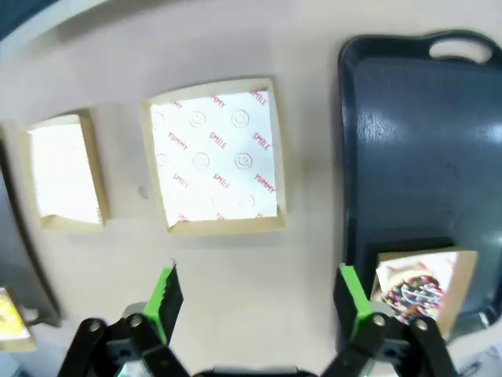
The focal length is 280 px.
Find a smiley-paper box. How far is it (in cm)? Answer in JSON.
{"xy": [213, 140], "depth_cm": 28.8}
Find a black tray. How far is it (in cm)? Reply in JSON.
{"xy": [422, 114], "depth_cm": 24.6}
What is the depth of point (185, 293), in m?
0.36
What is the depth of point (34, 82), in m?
0.29
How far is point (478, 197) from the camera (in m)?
0.26
